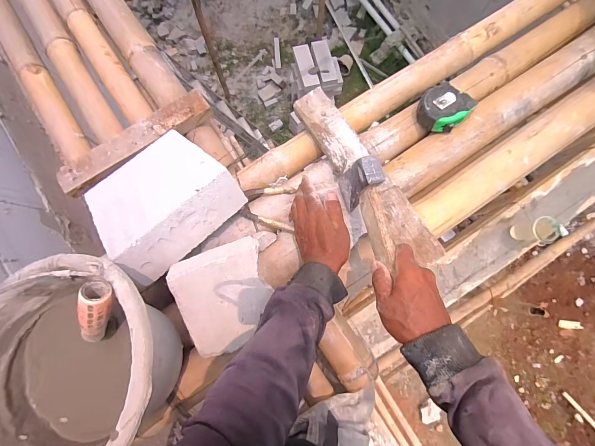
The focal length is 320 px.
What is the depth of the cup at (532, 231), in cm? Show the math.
Opposite edges: (511, 237), (560, 224)
Actual size ≈ 18.9 cm
Size in pixels = √((560 - 511)² + (237 - 224)²) = 51 px
Distance = focal length · actual size / size in pixels = 320 · 18.9 / 51 = 118.6 cm
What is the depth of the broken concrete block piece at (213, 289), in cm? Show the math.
Opposite edges: (167, 285), (263, 245)
Actual size ≈ 15.0 cm
Size in pixels = √((263 - 167)² + (285 - 245)²) = 104 px
Distance = focal length · actual size / size in pixels = 320 · 15.0 / 104 = 46.2 cm
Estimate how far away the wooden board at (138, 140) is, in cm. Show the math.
Opposite edges: (59, 185), (205, 102)
Actual size ≈ 32.2 cm
Size in pixels = √((205 - 59)² + (185 - 102)²) = 168 px
Distance = focal length · actual size / size in pixels = 320 · 32.2 / 168 = 61.3 cm
